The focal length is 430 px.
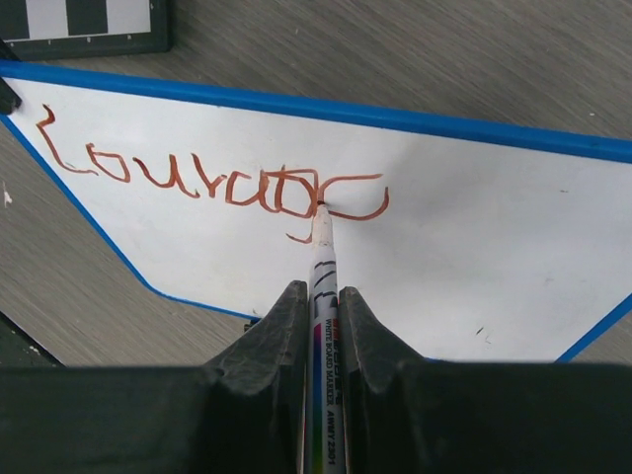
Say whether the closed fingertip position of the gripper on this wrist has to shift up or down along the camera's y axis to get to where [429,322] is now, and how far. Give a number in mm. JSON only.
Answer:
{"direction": "down", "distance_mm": 32}

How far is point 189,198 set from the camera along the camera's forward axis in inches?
8.62

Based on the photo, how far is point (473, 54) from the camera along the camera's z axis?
29.7 centimetres

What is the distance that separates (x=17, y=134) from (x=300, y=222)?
14.4 centimetres

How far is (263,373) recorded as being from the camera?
73 mm

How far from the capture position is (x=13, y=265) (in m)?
0.408

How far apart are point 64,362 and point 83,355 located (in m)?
0.023

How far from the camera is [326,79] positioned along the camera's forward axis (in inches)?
12.71

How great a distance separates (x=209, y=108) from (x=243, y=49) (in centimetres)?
19.8

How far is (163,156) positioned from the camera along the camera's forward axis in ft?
0.640

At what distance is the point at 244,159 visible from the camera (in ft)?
0.597

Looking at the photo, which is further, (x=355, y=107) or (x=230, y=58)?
(x=230, y=58)

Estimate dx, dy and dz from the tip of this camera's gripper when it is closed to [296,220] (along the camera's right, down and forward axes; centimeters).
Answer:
(-1.2, -2.8, 5.9)

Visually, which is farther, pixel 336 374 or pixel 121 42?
pixel 121 42

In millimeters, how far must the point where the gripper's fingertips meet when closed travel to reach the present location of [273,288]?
136

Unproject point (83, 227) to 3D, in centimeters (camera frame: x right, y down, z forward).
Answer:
(-20.6, -0.8, 38.6)

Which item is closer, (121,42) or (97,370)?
(97,370)

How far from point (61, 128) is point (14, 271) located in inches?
11.05

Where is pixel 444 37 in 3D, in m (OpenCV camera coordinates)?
(0.092, -0.142, 0.300)

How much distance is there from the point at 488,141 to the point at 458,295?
10.5cm

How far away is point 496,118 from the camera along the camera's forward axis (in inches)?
11.78

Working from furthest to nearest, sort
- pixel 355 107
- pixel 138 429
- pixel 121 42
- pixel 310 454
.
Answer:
pixel 121 42
pixel 355 107
pixel 310 454
pixel 138 429

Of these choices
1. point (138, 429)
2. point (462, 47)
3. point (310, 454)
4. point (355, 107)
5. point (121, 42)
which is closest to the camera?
point (138, 429)

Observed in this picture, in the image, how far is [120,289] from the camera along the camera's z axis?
385mm

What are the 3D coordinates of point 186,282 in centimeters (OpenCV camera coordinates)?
(-9.4, 3.3, 31.3)

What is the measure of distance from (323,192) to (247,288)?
129 millimetres

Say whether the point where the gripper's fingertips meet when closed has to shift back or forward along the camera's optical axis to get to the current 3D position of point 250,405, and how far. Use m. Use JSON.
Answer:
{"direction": "back", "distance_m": 0.104}
